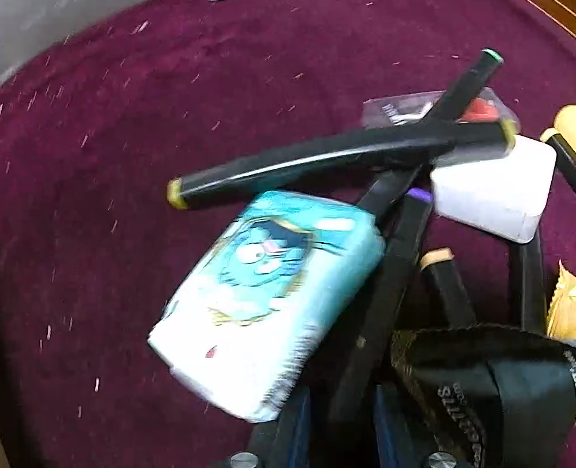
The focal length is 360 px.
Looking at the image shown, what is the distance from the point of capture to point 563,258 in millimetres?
140

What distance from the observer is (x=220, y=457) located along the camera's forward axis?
109mm

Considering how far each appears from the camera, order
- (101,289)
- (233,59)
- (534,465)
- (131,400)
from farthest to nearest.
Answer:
(233,59) → (101,289) → (131,400) → (534,465)

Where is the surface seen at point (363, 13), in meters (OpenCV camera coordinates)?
(0.051, -0.180, 0.240)

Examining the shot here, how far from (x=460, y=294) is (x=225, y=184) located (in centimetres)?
10.1

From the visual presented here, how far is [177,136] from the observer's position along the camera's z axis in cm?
17.9

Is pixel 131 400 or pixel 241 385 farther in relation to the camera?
pixel 131 400

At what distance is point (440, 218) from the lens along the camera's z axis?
0.15 metres

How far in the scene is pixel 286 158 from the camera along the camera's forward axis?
13.8 centimetres

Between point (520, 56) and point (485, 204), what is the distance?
0.658 ft

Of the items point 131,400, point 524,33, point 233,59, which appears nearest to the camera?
point 131,400

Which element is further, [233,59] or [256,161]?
[233,59]

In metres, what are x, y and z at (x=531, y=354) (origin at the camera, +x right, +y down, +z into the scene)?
(0.068, 0.031, 0.078)

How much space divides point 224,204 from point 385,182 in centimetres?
6.6

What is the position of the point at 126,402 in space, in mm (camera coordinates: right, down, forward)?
(-66, 62, 119)

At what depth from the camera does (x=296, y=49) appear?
8.36 inches

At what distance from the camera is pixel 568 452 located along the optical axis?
0.317 feet

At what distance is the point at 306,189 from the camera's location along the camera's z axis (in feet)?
0.49

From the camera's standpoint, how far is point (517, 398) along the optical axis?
0.07 metres

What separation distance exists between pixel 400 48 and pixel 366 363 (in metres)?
0.21

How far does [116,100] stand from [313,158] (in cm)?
14.8

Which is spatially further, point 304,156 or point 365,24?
point 365,24

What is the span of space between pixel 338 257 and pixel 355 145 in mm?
50
